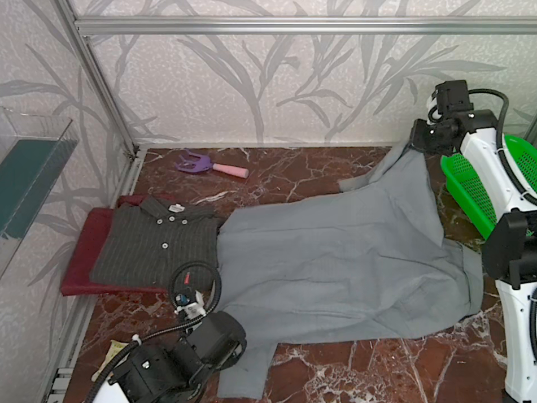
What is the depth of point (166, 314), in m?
0.92
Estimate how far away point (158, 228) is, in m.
0.99
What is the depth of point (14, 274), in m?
0.81
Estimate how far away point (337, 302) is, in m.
0.88
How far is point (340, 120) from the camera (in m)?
1.24
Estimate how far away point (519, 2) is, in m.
0.96
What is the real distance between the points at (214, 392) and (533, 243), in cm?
64.3
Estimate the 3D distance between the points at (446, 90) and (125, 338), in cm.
84.4
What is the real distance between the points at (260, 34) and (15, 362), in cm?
86.0
